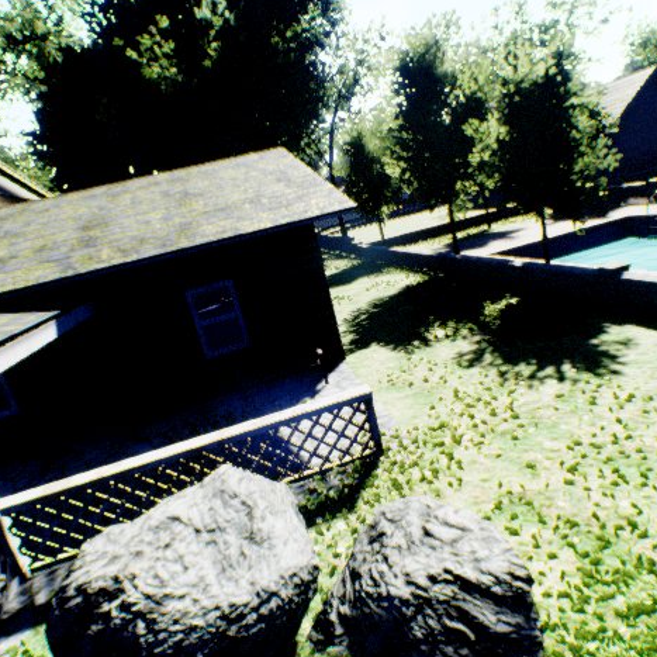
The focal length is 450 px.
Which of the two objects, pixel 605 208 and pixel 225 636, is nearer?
pixel 225 636

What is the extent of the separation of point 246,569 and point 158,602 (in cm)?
66

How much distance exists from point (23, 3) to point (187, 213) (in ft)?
93.0

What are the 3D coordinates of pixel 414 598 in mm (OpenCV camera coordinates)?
(669, 2096, 3510)

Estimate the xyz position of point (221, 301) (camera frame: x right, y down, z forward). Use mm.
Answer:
(-5823, -1477, 24633)

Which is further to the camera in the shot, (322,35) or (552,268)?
(322,35)

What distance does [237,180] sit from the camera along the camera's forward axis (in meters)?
11.9

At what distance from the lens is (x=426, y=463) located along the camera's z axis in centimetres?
614

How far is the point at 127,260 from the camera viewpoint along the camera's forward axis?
7.95 metres

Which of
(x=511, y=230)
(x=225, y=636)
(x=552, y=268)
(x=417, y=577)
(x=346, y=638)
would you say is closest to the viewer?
(x=225, y=636)

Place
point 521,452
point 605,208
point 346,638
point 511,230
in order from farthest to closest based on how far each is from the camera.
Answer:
point 511,230 > point 605,208 > point 521,452 > point 346,638

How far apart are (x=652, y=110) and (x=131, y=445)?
4186 cm

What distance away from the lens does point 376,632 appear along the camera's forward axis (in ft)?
12.0

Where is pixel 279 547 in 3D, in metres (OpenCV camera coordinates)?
(-0.40, 1.81, 3.74)

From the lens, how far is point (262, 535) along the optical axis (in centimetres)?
379

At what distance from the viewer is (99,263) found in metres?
8.05

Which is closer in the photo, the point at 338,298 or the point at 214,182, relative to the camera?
the point at 214,182

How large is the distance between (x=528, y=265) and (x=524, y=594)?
10435 mm

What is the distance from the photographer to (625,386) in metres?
6.82

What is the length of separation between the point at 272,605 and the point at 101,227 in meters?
9.23

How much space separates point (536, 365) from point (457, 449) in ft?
9.74

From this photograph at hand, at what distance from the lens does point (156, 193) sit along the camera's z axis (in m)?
12.1

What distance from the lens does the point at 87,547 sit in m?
3.82
